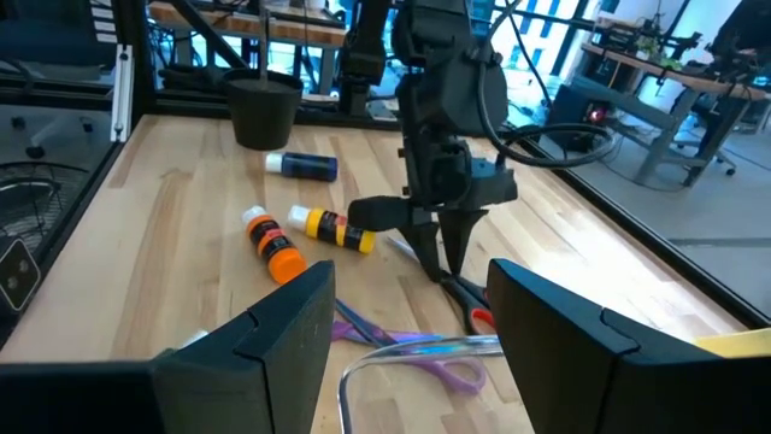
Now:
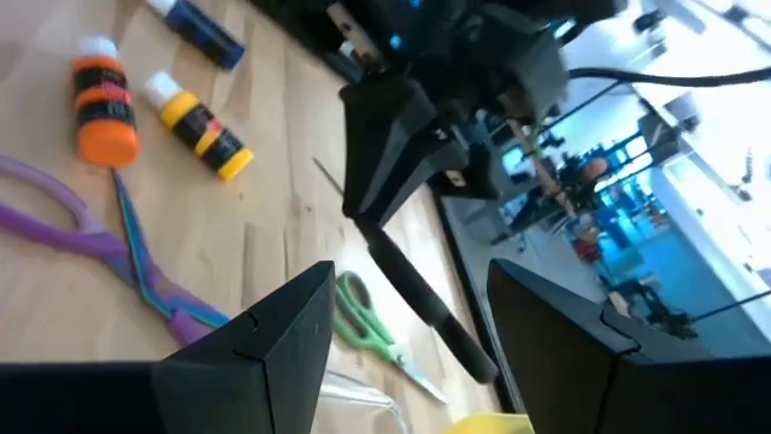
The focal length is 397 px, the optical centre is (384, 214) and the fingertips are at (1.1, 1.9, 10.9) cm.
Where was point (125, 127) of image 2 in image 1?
[289, 250]
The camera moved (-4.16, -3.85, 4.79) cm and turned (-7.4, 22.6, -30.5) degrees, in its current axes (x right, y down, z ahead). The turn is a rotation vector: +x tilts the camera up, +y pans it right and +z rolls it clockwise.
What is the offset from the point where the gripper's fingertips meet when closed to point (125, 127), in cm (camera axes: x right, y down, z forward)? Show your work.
Same point in image 1: (289, 250)
Lens distortion: small
With the camera's turn undone = (289, 250) rotated by (7.4, -22.6, 30.5) degrees = (110, 91)
Shift in y = 91 - 127 = -36 px
Pixels from centre = 91 - 214 = -123 px
Depth = (focal length × move down - pixels from centre × move ahead) / shift = (397 × (-3.85) - (-123) × 4.79) / (-36) = (-1528.45 - (-589.17)) / (-36) = -939.28 / (-36) = 26.1 cm
Right of the camera ≈ -17.3 cm
Down from the camera ≈ -5.8 cm
From the fingertips = (right, down, depth) - fingertips = (-17.3, -5.8, 26.1) - (1.1, 1.9, 10.9) = (-18.4, -7.7, 15.2) cm
Is that point where the fingertips would close? no
